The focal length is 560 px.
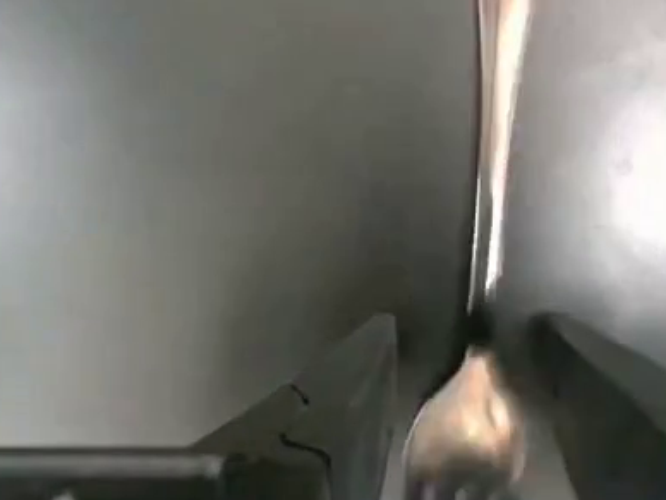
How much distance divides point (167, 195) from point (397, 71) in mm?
53

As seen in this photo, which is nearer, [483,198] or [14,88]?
[483,198]

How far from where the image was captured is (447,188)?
108 millimetres

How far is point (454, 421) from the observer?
0.355 ft

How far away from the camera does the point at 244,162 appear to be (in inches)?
4.61

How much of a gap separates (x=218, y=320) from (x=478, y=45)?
0.249 ft

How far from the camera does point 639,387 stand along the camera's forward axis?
68mm

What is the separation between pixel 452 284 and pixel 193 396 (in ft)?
0.192

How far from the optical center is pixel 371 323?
9.9 centimetres

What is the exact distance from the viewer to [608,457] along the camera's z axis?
0.073 meters

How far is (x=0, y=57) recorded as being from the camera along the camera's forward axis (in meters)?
0.128

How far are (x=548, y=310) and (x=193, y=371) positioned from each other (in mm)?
73

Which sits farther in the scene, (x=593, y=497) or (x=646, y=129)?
(x=646, y=129)

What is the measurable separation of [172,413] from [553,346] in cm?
7.9

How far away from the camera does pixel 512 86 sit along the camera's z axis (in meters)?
0.104

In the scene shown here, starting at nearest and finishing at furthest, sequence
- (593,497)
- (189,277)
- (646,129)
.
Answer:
(593,497) < (646,129) < (189,277)

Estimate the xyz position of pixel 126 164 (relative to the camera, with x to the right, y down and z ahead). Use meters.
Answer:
(-0.042, -0.018, 0.123)

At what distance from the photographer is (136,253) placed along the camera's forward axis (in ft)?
0.404

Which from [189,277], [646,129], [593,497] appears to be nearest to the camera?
[593,497]

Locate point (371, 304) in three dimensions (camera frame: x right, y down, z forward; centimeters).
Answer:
(0.8, 1.1, 11.2)

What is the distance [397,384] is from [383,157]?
1.78 inches

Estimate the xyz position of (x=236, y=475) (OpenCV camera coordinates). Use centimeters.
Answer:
(-0.6, 1.4, 3.7)

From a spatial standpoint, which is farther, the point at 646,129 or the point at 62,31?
the point at 62,31
